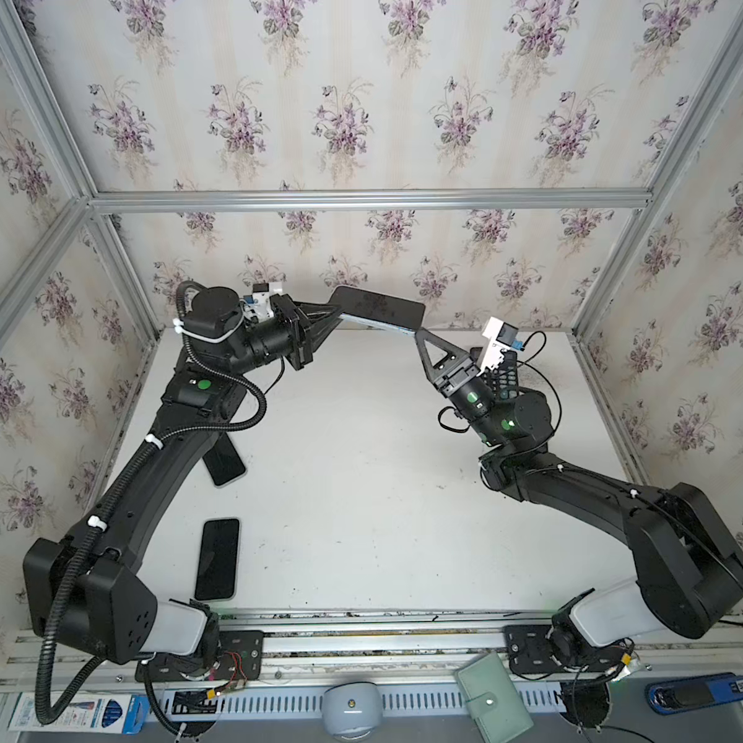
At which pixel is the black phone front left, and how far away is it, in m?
(217, 568), 0.820 m
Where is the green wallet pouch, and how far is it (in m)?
(490, 693), 0.700 m
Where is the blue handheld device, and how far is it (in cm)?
(665, 696), 69.6 cm
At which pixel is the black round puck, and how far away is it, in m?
(586, 703), 0.709 m
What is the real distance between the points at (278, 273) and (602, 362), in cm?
89.5
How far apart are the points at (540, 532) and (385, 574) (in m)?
0.301
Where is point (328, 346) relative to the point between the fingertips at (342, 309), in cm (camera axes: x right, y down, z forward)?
-2.0, 5.6, -1.4
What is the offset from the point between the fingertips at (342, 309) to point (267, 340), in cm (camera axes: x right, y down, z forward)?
-9.8, 5.2, -7.3
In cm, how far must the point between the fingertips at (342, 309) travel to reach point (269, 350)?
13.7
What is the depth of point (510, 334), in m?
0.670
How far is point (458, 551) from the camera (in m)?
0.864
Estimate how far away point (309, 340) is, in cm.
63.4
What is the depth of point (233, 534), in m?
0.867
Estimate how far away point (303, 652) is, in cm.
75.6
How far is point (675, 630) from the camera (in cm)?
46.1
